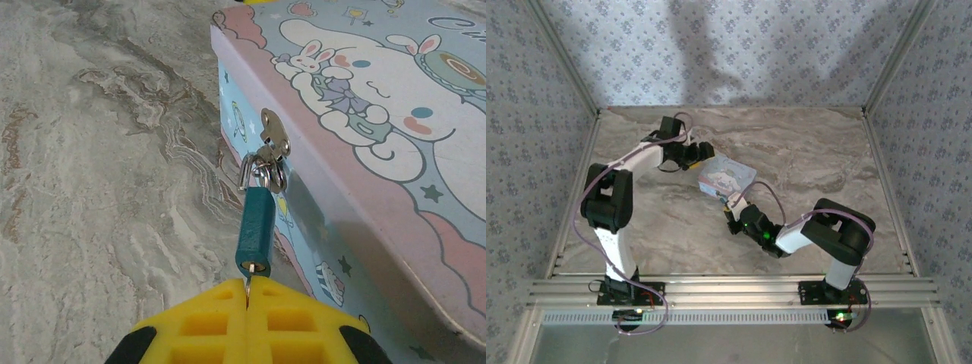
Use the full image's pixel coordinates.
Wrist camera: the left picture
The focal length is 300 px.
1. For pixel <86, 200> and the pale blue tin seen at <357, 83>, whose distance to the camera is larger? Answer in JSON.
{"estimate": "pixel <86, 200>"}
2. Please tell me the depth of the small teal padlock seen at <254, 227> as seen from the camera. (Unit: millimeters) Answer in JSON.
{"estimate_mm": 94}
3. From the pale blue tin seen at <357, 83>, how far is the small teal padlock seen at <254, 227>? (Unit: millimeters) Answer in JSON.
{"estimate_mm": 70}
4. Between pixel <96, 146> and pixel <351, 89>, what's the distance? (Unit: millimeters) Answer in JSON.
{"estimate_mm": 159}
